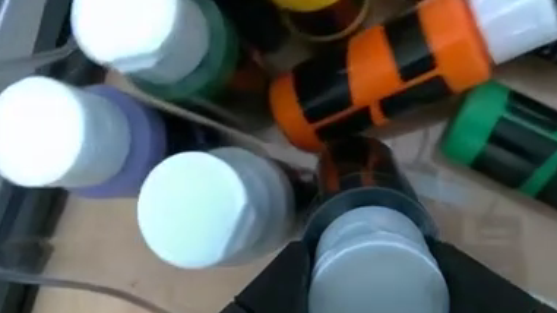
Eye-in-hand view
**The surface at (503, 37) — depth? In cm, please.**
14.6 centimetres

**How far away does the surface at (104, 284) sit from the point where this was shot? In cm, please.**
22.5 centimetres

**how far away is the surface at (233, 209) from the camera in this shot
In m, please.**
0.121 metres

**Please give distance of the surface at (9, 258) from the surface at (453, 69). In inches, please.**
8.4 inches

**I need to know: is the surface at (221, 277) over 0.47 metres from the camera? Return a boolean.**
false

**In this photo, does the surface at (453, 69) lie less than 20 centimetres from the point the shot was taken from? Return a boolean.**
true

